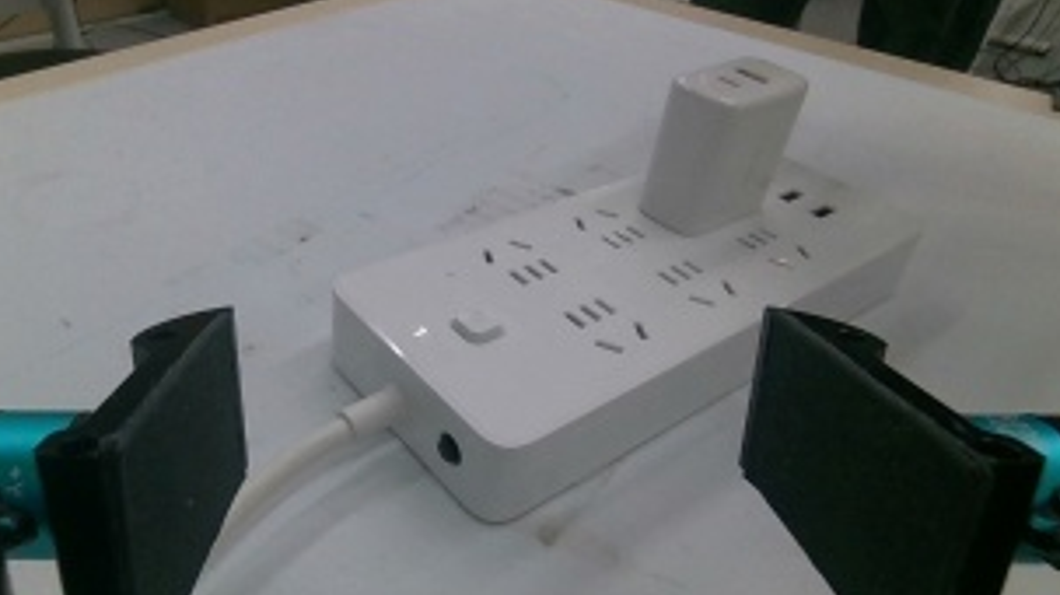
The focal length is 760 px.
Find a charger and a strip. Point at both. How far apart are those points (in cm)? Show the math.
Charger: at (718, 141), depth ≈ 24.6 cm
Strip: at (613, 327), depth ≈ 22.4 cm
Gap in the image plane ≈ 7.3 cm
Depth gap = 24.6 − 22.4 = 2.2 cm
Straight-line distance = √(gap in the image plane² + depth gap²) = √(7.3² + 2.2²) = 7.6 cm
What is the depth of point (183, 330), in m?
0.097
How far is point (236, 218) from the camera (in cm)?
31.6
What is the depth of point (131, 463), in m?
0.074
